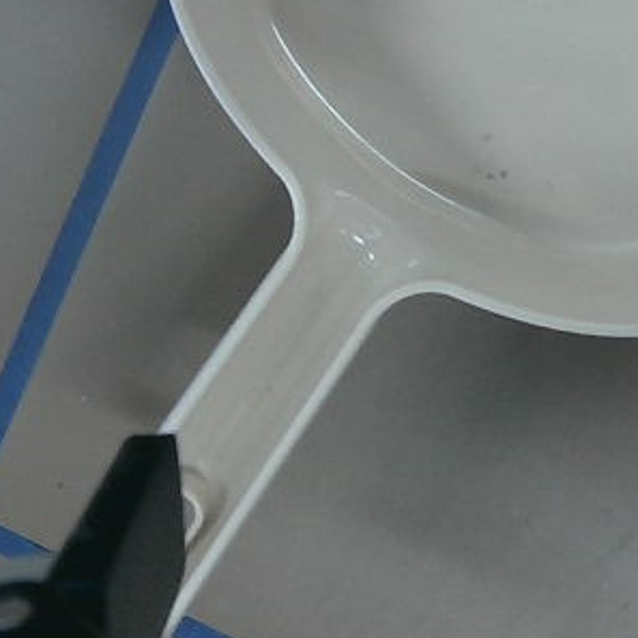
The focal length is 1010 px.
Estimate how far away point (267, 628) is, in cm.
33.9
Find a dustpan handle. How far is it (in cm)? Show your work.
Location: (340, 271)
Opposite edges: (200, 370), (298, 439)
Span in the image = √((298 − 200)² + (439 − 370)²) = 120 px
Real span ≈ 3.1 cm
Depth = focal length × real span ÷ span in the image = 1010 × 3.1 ÷ 120 = 26.1 cm
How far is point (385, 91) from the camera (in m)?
0.31
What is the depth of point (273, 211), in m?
0.32
